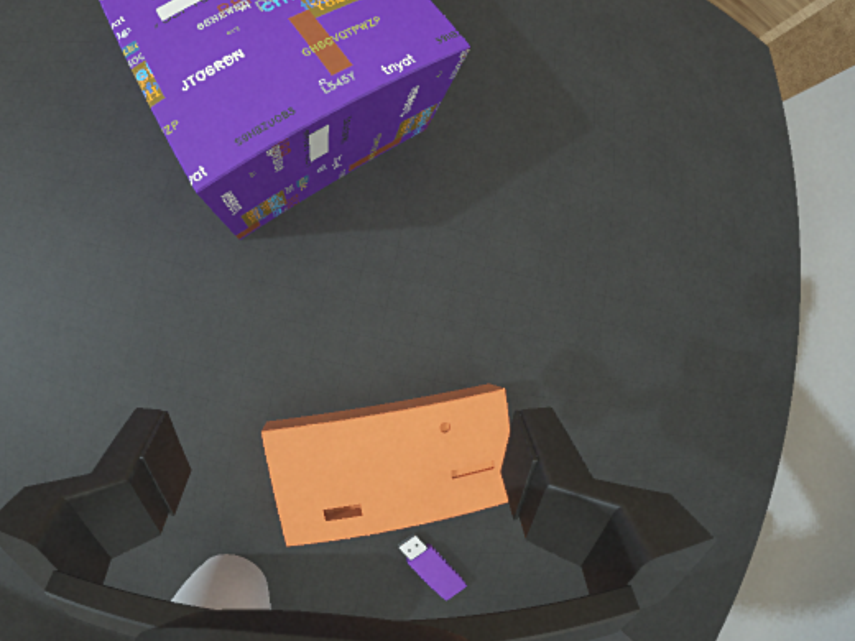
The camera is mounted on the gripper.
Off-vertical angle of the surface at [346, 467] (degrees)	90°
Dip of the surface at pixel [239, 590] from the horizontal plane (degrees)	85°
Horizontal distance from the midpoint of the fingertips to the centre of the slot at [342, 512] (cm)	6.6 cm
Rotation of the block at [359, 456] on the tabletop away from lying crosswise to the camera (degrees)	9°
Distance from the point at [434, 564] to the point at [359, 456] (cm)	9.0 cm
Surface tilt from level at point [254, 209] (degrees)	90°
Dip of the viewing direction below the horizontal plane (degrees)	76°
